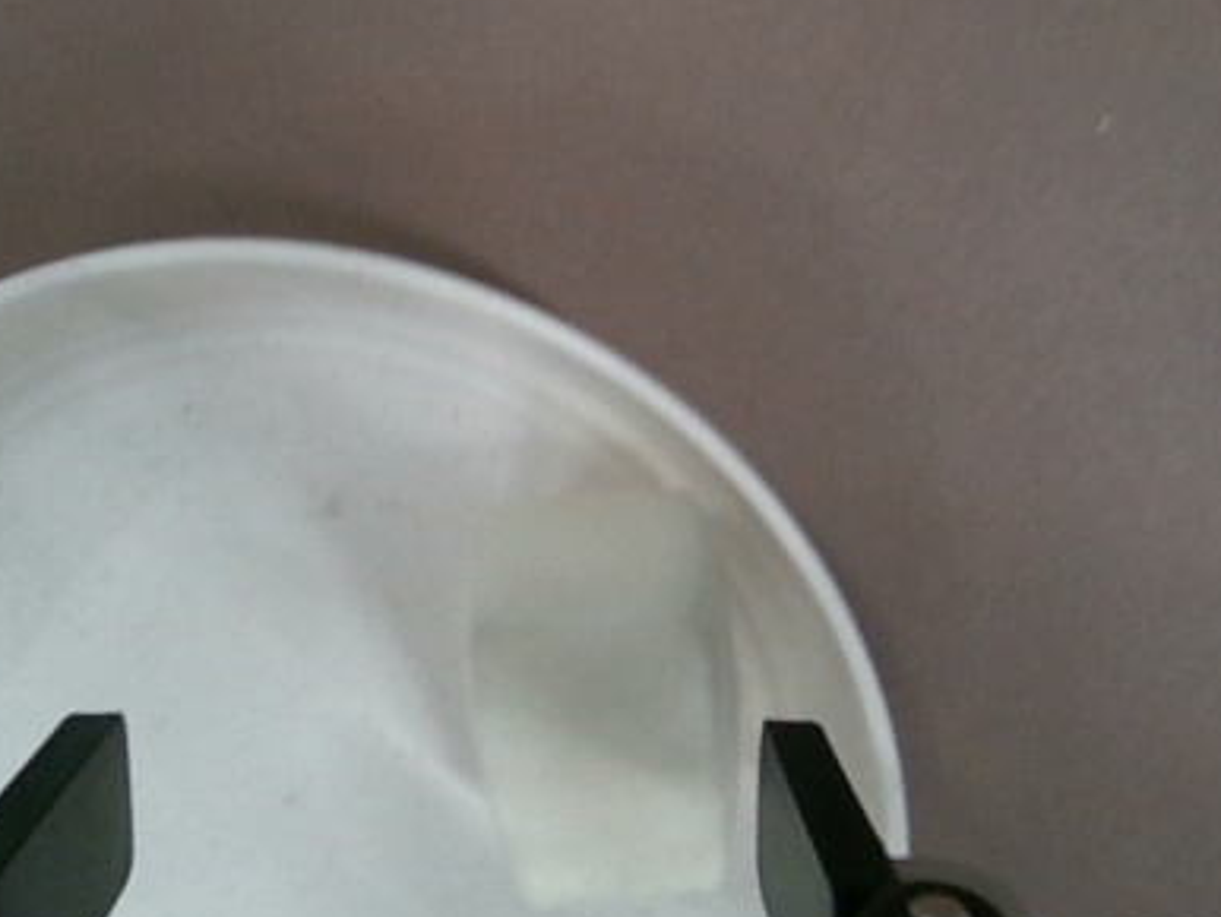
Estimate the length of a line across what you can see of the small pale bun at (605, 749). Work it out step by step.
True span ≈ 6.8 cm
Endpoints: (588, 492), (616, 896)
Apparent span = √((616 − 588)² + (896 − 492)²) = 405 px
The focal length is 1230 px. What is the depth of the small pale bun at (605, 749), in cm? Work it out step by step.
Depth = focal length × true span ÷ apparent span = 1230 × 6.8 ÷ 405 = 20.7 cm
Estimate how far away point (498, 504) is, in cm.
19.5
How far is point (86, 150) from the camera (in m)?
0.196
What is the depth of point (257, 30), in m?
0.191
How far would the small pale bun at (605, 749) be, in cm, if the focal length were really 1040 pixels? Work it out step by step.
Depth = focal length × true span ÷ apparent span = 1040 × 6.8 ÷ 405 = 17.5 cm
